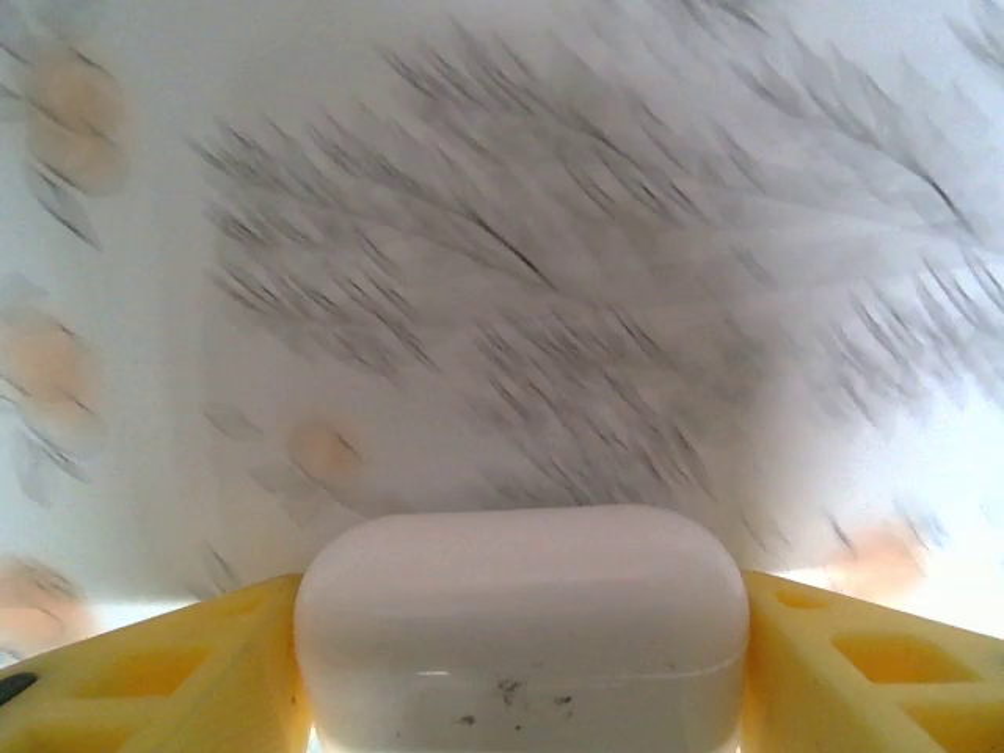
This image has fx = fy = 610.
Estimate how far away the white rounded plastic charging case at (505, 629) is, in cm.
7.7
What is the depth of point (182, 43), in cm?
7.6
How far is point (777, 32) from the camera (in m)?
0.077
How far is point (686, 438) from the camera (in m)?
0.093
